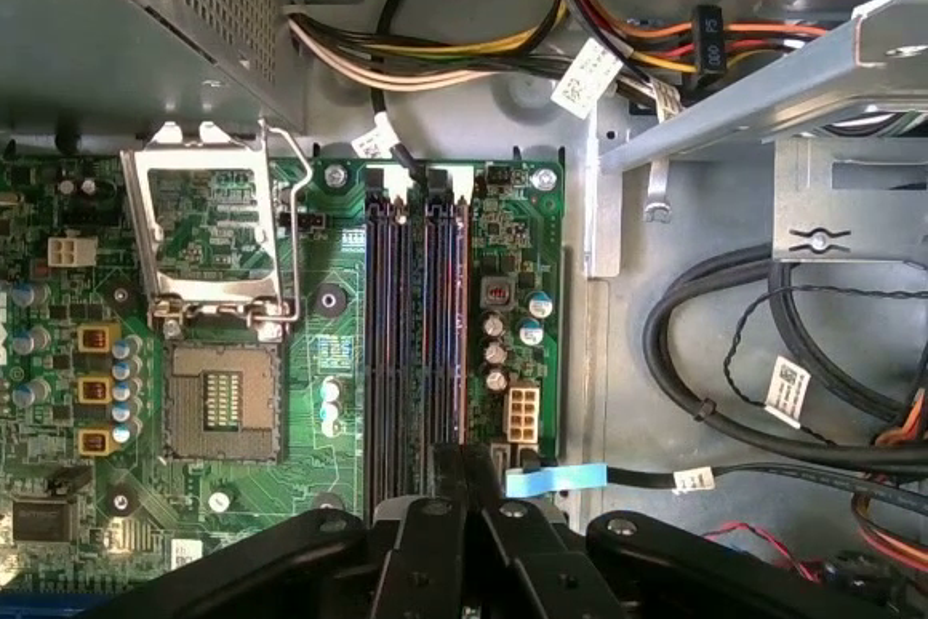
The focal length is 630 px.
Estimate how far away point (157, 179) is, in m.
0.222
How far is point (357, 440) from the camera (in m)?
0.224
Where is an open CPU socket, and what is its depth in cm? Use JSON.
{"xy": [220, 403], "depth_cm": 22.3}
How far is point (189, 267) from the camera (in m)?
0.223
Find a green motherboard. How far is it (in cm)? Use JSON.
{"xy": [0, 277], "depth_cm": 22.4}
